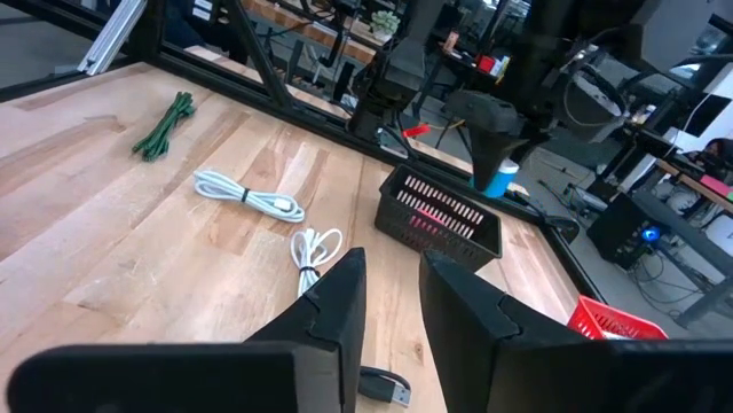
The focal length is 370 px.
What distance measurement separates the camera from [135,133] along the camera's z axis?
0.411 meters

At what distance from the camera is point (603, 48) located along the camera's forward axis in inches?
11.18

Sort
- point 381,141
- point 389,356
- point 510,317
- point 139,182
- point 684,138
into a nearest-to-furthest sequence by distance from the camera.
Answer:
1. point 510,317
2. point 389,356
3. point 139,182
4. point 381,141
5. point 684,138

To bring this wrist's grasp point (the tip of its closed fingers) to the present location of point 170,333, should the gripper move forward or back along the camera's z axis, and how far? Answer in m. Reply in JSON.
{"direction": "forward", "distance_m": 0.137}

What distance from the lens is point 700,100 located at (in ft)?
10.808

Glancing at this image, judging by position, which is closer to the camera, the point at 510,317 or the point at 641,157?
the point at 510,317

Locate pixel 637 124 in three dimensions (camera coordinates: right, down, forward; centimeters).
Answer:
(265.1, -77.7, 359.5)

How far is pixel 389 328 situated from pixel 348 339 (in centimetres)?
28.4

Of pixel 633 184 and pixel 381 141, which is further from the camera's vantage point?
pixel 633 184

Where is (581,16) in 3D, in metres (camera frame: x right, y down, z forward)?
(0.169, -0.146, 0.288)

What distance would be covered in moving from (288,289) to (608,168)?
4293 mm

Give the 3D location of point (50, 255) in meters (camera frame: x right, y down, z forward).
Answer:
(-0.217, 0.035, 0.255)

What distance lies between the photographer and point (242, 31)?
0.540 meters

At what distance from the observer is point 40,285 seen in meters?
0.237

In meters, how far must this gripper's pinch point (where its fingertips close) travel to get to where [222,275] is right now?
0.234

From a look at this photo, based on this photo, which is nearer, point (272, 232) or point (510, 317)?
point (510, 317)

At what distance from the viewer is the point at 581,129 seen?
0.989 feet

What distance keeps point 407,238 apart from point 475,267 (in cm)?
8.6

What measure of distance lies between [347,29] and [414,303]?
1.395 metres

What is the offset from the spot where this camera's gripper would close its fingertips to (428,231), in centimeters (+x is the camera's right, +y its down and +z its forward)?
(6.3, 1.2, 31.9)

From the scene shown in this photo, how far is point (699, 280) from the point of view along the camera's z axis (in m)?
2.801

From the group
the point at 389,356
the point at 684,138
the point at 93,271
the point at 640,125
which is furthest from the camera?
the point at 640,125

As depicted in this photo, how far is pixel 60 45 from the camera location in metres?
0.508

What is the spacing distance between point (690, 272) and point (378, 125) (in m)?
3.449

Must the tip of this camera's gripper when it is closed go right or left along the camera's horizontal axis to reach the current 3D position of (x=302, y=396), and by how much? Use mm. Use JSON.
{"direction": "left", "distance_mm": 16}

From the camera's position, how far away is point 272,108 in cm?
59.5

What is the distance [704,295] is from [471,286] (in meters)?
3.593
